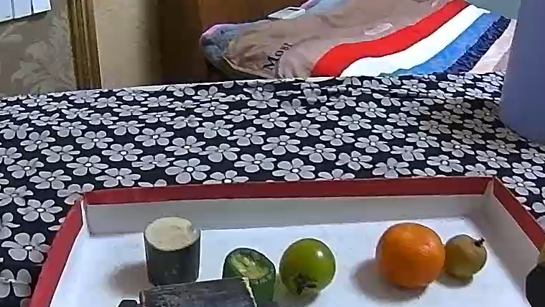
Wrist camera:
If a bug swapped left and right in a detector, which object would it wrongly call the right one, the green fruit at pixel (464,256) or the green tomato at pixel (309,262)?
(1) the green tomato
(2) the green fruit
1
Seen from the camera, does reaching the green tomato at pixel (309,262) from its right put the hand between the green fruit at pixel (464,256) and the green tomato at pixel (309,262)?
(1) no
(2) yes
2
